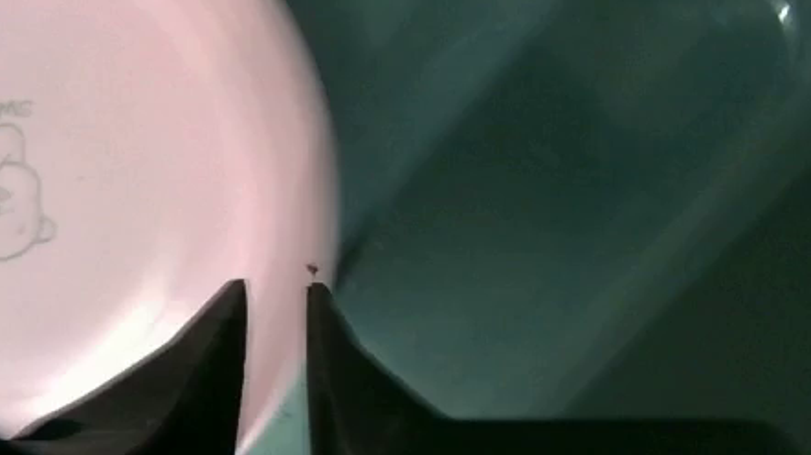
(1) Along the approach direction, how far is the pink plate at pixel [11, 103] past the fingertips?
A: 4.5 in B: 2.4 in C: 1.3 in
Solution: B
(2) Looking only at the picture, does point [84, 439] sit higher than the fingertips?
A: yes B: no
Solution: B
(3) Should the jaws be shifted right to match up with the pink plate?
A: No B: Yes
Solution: A
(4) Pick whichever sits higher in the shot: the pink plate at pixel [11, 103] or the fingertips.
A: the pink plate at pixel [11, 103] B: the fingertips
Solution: A
